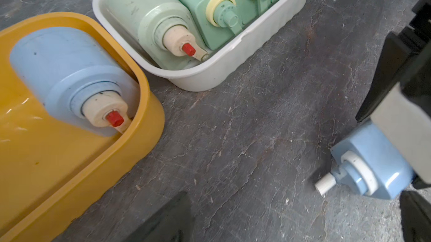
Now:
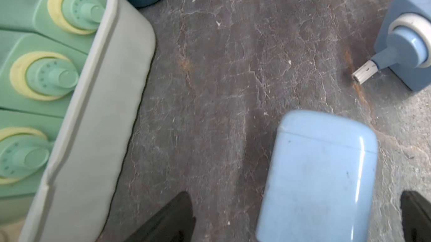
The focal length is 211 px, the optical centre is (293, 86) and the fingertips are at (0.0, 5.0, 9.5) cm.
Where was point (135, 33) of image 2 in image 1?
out of view
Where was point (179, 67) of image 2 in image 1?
[305, 32]
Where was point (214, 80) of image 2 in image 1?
[323, 55]
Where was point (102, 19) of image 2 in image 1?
out of view
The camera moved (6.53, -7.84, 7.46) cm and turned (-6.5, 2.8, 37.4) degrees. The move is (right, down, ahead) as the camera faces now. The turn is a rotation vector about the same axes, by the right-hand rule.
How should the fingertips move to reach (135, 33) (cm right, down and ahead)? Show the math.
Match in image 1: out of view, so can't triangulate
Estimated depth ≈ 19.0 cm
Right of the camera ≈ -14.3 cm
Down from the camera ≈ -4.4 cm
From the fingertips = (right, down, depth) - fingertips = (-14.3, -4.4, 19.0) - (0.0, 5.0, 9.5) = (-14.3, -9.4, 9.5) cm
Would closing now pinch that exact spot? no
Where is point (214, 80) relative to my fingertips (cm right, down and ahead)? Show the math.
Match in image 1: (323, 55)
Lens distortion: small
Without the rotation = (323, 55) rotated by (6.5, -2.8, -37.4) degrees = (281, 23)
Shift in x = 281 - 214 = 67 px
Pixels from centre = 281 - 293 = -12 px
Depth = (focal length * move right - pixels from centre * move ahead) / shift = (211 * 6.53 - (-12) * 7.46) / 67 = (1377.83 - (-89.52)) / 67 = 1467.35 / 67 = 21.9 cm
Right of the camera = (x - centre x) * depth / focal length = (214 - 293) * 21.9 / 211 = -8.2 cm
Down from the camera = (y - centre y) * depth / focal length = (80 - 86) * 21.9 / 211 = -0.6 cm
From the fingertips = (right, down, depth) - fingertips = (-8.2, -0.6, 21.9) - (0.0, 5.0, 9.5) = (-8.2, -5.6, 12.4) cm
Would closing now pinch that exact spot? no
